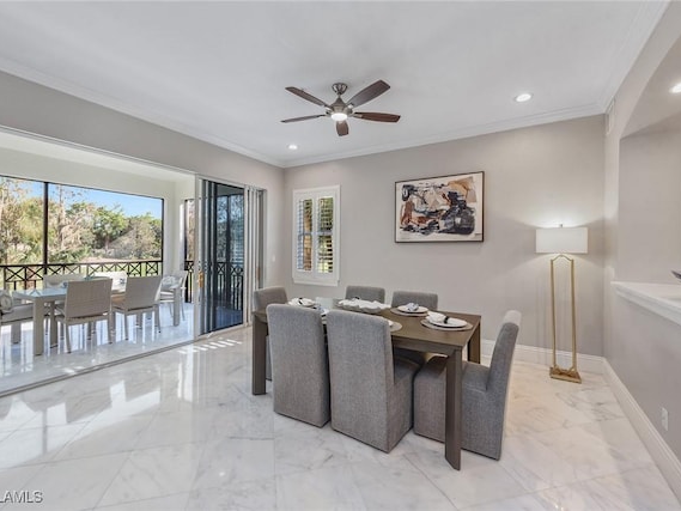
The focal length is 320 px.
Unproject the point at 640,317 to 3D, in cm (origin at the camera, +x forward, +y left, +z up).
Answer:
(235, -220, -46)

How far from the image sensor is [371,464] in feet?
6.45

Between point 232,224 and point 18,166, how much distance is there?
12.0ft

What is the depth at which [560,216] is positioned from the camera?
11.7 ft

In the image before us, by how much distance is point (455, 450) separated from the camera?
76.2 inches

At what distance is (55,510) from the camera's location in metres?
1.61

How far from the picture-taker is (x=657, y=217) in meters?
2.60

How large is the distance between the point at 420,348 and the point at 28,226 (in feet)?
22.7

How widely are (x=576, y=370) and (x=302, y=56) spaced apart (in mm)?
3970

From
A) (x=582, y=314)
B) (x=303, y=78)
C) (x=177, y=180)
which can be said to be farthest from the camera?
(x=177, y=180)

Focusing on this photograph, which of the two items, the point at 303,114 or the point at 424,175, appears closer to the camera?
the point at 303,114

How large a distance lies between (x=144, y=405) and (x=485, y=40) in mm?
3911

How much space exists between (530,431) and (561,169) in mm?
2756

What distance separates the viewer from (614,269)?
287 cm

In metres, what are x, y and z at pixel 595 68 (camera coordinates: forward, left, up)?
(2.70, -2.14, 1.57)

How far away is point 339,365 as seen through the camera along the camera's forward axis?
7.30ft

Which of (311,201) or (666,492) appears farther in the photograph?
(311,201)

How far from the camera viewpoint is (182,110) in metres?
3.66

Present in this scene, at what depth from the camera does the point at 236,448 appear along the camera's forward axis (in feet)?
6.98

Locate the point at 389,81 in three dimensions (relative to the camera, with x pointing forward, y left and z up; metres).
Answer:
(2.93, -0.45, 1.58)

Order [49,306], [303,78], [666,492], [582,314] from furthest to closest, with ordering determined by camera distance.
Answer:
[49,306]
[582,314]
[303,78]
[666,492]

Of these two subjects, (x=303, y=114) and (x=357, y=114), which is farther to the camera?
(x=303, y=114)

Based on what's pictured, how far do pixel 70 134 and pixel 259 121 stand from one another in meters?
1.84
